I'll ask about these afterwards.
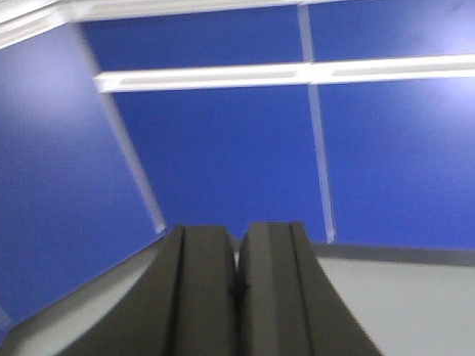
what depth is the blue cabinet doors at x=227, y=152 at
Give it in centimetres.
approximately 99.5 centimeters
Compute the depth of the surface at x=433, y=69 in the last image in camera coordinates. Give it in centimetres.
approximately 77.6 centimeters
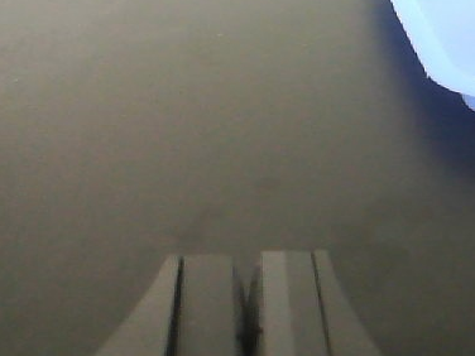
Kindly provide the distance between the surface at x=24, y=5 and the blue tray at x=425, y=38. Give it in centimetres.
approximately 39.7 centimeters
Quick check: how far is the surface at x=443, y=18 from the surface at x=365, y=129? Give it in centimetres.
approximately 12.2 centimeters
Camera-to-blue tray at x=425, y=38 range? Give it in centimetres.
approximately 33.7 centimeters
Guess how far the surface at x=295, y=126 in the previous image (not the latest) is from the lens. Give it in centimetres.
approximately 91.0 centimeters
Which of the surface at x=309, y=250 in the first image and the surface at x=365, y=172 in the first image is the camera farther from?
the surface at x=365, y=172 in the first image
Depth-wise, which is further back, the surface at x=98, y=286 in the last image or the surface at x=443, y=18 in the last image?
the surface at x=443, y=18 in the last image
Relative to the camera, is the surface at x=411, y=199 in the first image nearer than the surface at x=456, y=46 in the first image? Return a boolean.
false
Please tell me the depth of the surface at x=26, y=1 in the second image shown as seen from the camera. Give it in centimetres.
approximately 58.5 centimeters
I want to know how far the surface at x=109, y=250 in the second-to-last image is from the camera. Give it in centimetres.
approximately 113.0 centimeters
